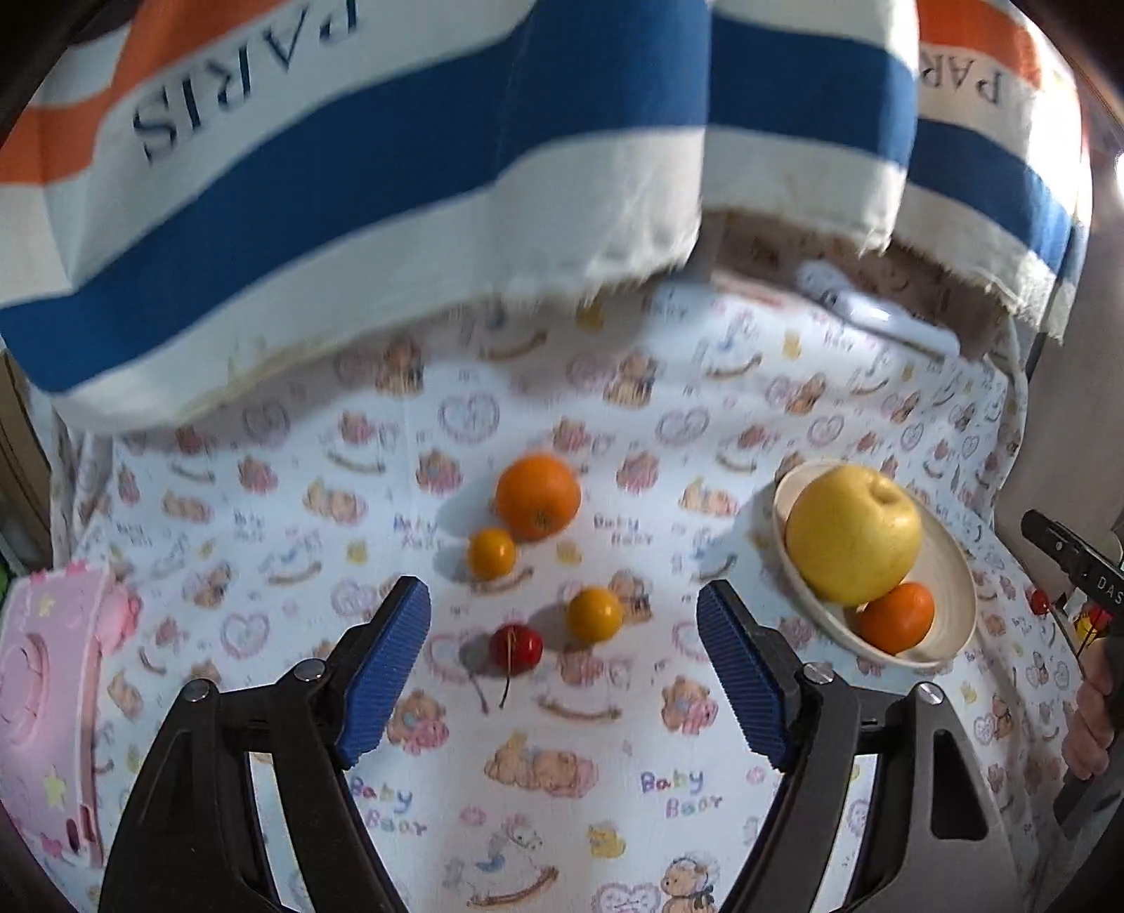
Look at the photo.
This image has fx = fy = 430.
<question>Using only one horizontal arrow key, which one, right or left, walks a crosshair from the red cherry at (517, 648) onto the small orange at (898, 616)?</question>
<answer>right</answer>
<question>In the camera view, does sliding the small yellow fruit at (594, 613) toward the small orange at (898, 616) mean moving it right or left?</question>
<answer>right</answer>
